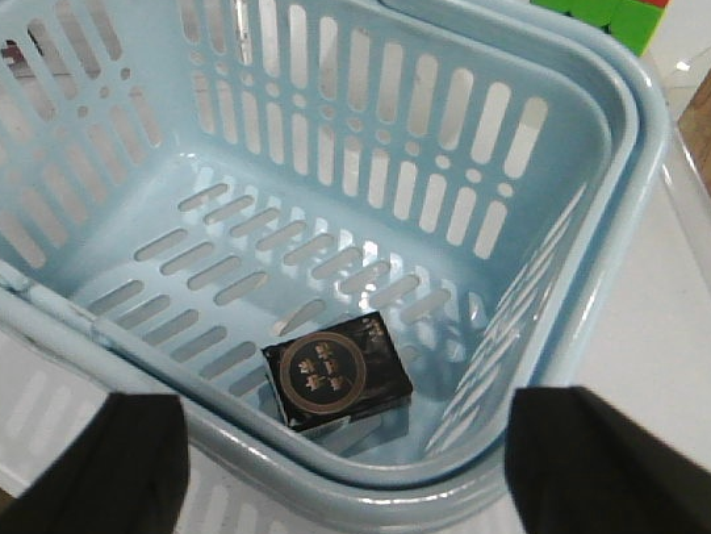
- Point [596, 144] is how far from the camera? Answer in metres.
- approximately 0.283 m
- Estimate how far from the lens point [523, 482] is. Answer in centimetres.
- approximately 10.3 cm
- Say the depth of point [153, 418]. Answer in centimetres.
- approximately 10.0 cm
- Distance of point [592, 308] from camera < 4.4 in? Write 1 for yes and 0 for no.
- 0
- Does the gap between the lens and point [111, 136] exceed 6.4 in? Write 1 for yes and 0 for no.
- 1
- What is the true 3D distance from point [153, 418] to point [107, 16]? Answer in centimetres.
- approximately 32.8 cm
